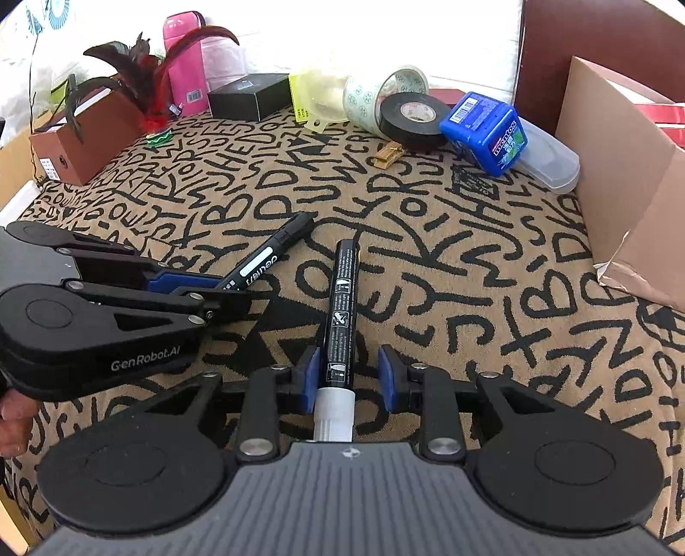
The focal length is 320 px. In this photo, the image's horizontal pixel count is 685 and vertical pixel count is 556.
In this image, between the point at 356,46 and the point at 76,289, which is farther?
the point at 356,46

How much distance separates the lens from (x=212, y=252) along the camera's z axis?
22.2cm

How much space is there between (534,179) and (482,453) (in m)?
0.292

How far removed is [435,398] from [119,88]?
49.6cm

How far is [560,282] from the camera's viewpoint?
0.617 ft

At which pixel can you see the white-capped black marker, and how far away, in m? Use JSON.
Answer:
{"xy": [341, 317], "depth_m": 0.161}

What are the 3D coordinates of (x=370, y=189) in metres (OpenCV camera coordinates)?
(0.016, -0.073, 0.260)

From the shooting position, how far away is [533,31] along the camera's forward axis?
0.255 meters

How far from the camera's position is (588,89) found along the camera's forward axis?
207mm

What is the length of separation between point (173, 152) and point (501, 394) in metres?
0.439

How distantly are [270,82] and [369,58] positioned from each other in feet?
0.477

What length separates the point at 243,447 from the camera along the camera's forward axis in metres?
0.056

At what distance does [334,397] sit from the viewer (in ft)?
0.397

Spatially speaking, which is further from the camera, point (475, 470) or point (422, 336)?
point (422, 336)

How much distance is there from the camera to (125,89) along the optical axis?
0.298 m

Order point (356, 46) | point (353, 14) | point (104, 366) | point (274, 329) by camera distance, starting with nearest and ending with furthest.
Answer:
point (104, 366) → point (274, 329) → point (353, 14) → point (356, 46)

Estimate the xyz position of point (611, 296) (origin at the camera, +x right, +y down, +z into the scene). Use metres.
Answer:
(0.189, 0.014, 0.176)

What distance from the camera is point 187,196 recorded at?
280 mm
